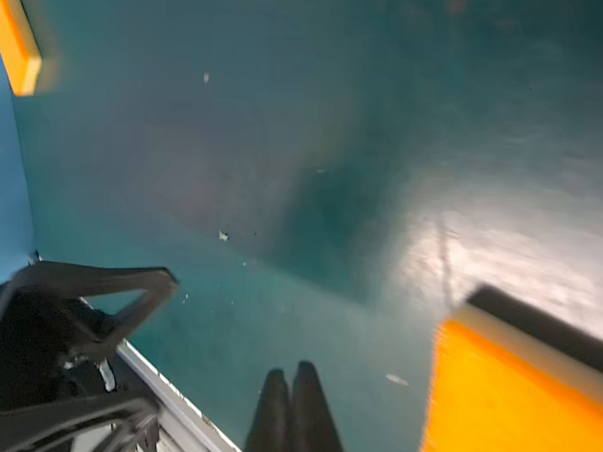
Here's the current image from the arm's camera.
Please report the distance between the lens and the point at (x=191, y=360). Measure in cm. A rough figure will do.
40 centimetres

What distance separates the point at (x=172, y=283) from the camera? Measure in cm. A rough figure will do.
24 centimetres

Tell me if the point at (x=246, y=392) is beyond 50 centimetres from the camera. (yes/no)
No

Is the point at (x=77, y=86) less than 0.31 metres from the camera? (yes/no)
No

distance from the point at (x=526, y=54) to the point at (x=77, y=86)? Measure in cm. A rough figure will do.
42 centimetres

